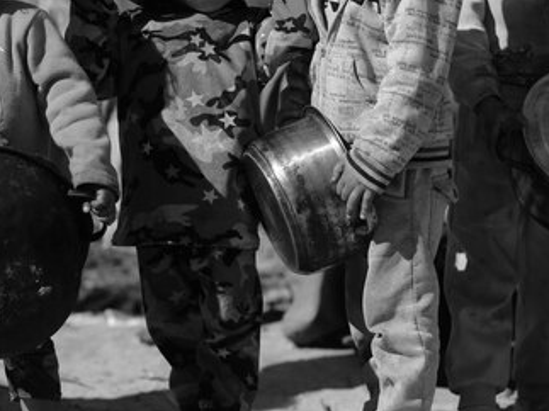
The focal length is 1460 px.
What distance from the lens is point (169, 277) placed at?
14.1 feet

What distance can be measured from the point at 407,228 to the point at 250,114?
580 mm

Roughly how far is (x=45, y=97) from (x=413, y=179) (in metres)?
1.04

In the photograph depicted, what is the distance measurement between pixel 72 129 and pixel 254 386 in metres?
0.98

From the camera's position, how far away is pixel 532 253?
4653 mm

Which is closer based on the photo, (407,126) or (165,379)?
(407,126)

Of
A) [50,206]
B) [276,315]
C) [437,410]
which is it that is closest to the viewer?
[50,206]

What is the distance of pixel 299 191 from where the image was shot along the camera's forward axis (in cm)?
387

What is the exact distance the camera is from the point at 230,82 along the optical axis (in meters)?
4.19

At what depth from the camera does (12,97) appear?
3.97 m

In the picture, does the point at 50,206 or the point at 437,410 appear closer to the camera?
the point at 50,206

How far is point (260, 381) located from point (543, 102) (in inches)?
70.4

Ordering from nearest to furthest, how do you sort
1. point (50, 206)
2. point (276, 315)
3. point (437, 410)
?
point (50, 206)
point (437, 410)
point (276, 315)

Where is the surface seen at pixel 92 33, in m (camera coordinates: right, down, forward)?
(-0.53, -0.50, 4.20)

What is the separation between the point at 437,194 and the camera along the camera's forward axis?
4106 mm

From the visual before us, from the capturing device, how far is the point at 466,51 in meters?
4.31

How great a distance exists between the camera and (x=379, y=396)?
164 inches

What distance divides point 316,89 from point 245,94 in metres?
0.22

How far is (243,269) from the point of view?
4.26 m

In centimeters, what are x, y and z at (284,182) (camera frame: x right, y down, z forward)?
(3, -6, 387)

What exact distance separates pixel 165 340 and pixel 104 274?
8.02 feet

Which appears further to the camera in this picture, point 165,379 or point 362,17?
point 165,379

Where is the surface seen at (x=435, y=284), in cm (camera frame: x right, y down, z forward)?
(44, 22, 405)
